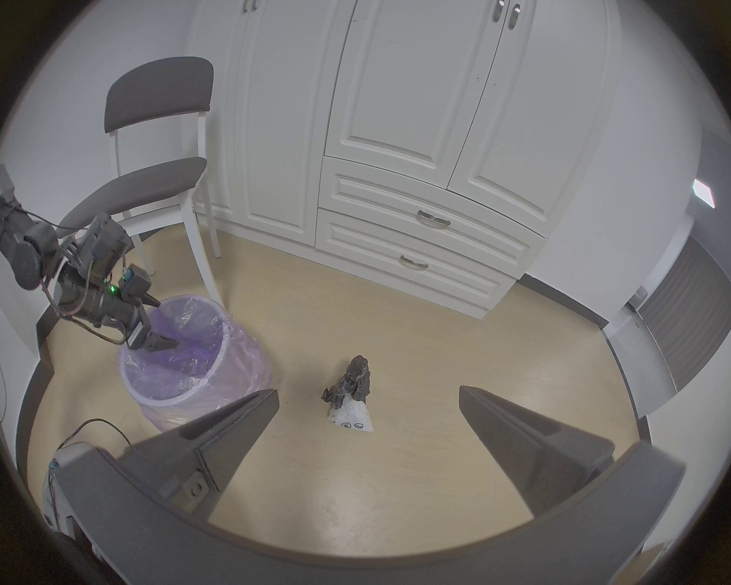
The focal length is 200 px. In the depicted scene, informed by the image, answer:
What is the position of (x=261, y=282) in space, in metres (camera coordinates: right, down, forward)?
(-0.401, -0.041, 0.713)

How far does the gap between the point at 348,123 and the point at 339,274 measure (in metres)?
0.56

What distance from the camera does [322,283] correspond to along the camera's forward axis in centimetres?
78.2

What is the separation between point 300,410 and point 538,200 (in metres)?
0.91

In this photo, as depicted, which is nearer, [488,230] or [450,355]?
[488,230]

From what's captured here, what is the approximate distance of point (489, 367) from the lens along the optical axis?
647 mm

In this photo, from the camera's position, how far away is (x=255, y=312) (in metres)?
0.61

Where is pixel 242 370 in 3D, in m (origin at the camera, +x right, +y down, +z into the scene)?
(-0.211, 0.133, 0.293)

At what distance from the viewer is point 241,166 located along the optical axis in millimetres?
625

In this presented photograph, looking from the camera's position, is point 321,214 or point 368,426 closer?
point 368,426

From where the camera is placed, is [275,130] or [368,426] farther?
[275,130]

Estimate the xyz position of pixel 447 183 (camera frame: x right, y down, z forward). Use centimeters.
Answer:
(24.5, -32.7, 51.7)

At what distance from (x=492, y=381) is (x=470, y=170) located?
70.5 cm

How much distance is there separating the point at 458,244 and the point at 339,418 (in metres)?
0.63

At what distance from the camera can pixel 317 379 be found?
509 millimetres

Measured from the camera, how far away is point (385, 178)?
555 millimetres

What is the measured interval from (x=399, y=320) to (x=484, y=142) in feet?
2.10

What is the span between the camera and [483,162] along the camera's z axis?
44.7 cm

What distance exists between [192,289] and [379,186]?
2.532ft

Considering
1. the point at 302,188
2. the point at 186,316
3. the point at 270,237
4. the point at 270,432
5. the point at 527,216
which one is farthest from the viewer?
the point at 270,237

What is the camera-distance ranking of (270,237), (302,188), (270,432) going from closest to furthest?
(270,432), (302,188), (270,237)

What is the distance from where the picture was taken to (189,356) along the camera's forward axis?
0.32m

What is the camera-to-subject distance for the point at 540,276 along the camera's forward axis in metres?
1.18
